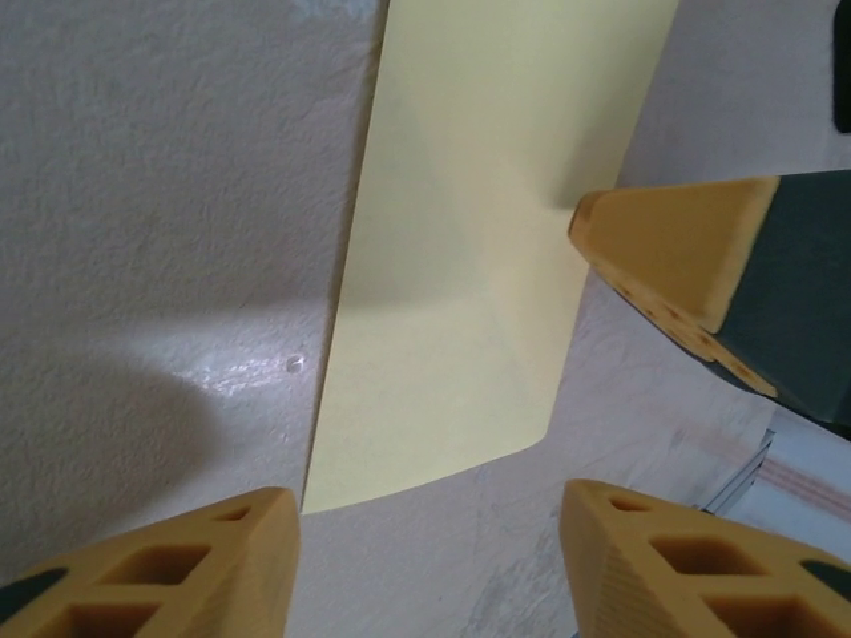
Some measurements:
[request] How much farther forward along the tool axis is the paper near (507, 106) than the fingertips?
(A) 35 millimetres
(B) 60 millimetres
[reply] (B)
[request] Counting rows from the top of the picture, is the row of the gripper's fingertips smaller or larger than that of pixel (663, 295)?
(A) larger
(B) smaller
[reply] (A)
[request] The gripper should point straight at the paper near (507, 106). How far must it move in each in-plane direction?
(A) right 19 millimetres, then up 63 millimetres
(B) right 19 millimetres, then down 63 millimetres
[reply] (A)
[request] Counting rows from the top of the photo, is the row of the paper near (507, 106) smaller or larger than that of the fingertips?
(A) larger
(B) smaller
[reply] (B)
